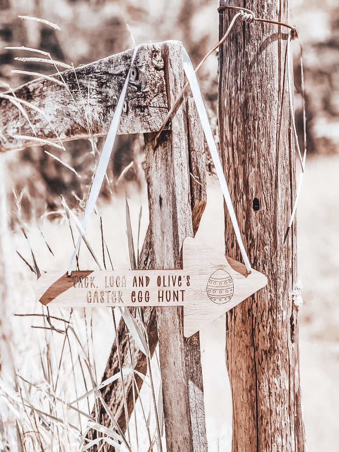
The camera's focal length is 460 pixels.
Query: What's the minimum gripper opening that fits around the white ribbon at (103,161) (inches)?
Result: 0.4 inches
